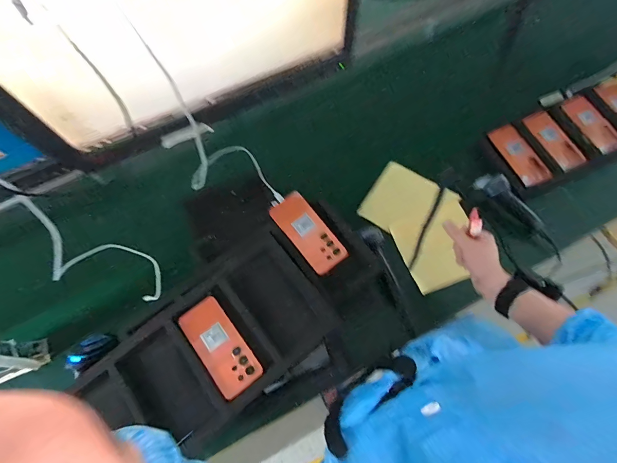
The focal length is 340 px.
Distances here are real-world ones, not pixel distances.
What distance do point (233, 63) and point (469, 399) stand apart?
0.457 metres

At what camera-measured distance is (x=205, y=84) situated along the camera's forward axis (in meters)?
0.421

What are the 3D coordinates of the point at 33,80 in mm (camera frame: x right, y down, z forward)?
(-247, -135, 302)

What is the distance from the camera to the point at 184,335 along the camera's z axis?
0.606m

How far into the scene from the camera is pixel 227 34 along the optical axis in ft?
1.296

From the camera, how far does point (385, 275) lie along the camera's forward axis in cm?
73.5

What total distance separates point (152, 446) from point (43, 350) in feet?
2.416

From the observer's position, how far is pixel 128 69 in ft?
1.144

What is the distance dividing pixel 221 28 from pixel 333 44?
0.446 feet

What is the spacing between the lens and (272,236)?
26.89 inches

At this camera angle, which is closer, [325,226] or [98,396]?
[98,396]

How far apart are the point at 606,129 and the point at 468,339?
74.7 cm

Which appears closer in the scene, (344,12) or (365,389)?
(344,12)

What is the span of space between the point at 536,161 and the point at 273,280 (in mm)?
751

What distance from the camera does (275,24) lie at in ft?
1.302

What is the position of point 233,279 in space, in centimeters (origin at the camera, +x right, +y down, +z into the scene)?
(-14.3, 9.2, 64.2)

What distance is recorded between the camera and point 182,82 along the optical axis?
0.406 m

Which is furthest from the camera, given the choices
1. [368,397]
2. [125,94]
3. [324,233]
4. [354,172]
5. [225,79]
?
[354,172]

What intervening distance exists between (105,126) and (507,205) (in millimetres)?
808

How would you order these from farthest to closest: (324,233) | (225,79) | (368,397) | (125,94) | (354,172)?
1. (354,172)
2. (324,233)
3. (368,397)
4. (225,79)
5. (125,94)

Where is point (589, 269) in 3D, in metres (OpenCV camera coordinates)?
(1.225, 0.165, 1.468)

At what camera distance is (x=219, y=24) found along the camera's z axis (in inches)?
15.16
